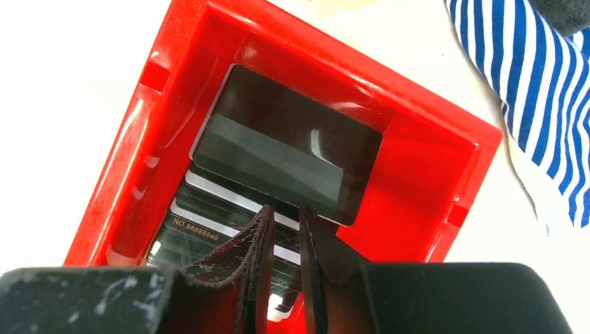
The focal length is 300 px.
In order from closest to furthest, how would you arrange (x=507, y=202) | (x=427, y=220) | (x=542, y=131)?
(x=427, y=220), (x=542, y=131), (x=507, y=202)

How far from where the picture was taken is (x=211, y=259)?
0.08m

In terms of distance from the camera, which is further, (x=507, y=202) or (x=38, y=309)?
(x=507, y=202)

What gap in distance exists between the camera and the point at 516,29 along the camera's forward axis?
152 mm

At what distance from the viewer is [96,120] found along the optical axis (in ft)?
0.52

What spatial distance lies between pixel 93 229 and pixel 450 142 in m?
0.13

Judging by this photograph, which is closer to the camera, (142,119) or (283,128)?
(142,119)

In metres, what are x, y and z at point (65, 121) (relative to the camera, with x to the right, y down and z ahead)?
(-0.119, -0.024, 0.156)

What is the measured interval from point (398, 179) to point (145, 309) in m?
0.13

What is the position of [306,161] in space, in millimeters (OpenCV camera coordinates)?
(6, -3, 155)

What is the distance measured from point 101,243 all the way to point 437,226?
0.12 metres

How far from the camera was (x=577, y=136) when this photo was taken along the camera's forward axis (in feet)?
0.59

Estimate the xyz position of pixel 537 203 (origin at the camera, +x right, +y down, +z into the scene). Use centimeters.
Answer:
(15.9, 2.4, 19.5)

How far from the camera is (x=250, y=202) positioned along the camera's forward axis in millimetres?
155

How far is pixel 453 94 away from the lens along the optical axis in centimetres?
18.6

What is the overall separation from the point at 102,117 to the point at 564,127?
258mm

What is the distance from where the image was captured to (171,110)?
0.10 meters

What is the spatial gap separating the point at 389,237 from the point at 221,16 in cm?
10.8

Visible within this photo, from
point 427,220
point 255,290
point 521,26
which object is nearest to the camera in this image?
point 255,290

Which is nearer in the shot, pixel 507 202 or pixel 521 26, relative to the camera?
pixel 521 26

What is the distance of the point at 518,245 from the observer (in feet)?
0.69

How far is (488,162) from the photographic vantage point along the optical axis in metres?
0.11

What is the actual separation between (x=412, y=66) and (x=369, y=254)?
114 millimetres
